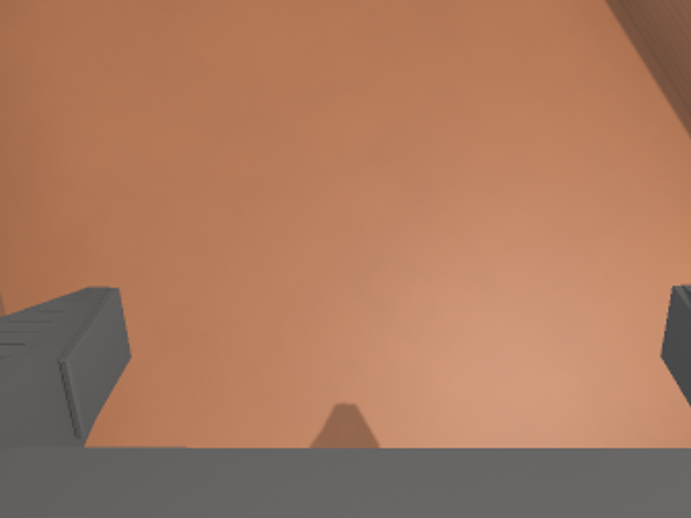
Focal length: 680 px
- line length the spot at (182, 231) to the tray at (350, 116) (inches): 3.1
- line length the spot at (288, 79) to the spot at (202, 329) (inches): 4.1
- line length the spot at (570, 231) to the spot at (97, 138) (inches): 7.2
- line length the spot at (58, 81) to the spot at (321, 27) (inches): 4.1
